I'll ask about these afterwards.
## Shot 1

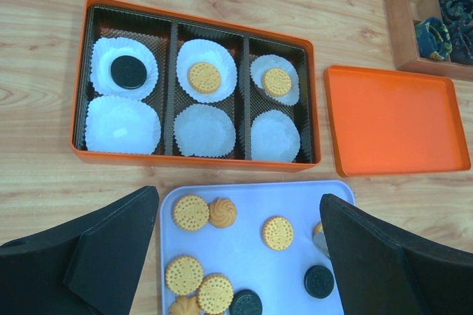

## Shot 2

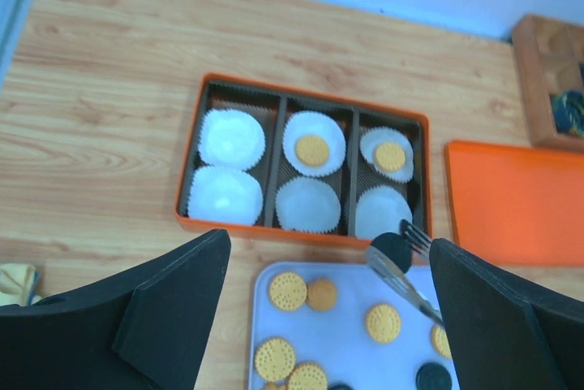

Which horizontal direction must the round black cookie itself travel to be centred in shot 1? left
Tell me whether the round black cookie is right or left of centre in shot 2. right
